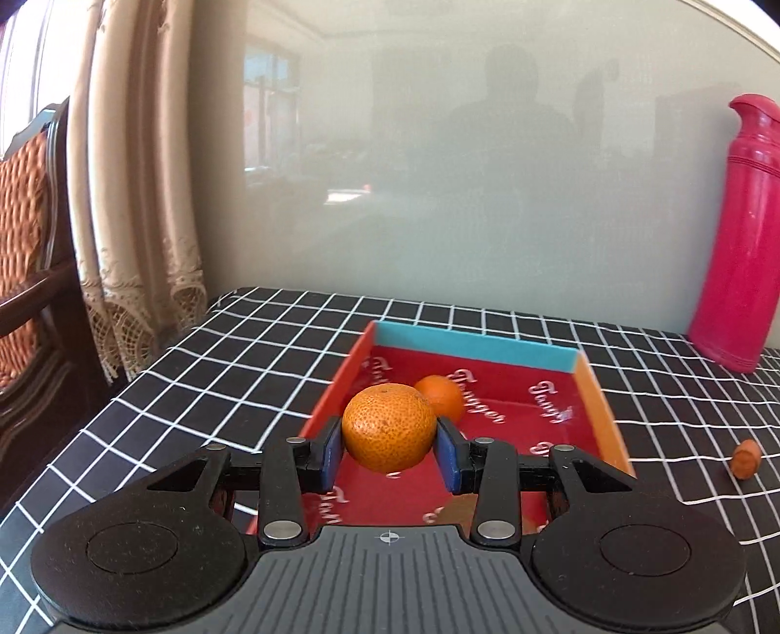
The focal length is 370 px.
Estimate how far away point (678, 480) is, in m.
0.20
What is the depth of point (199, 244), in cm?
54.7
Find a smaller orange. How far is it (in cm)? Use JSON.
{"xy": [442, 392], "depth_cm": 24.9}
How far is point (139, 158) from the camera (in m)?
0.39
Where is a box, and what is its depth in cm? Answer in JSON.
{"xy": [535, 397], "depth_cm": 28.4}
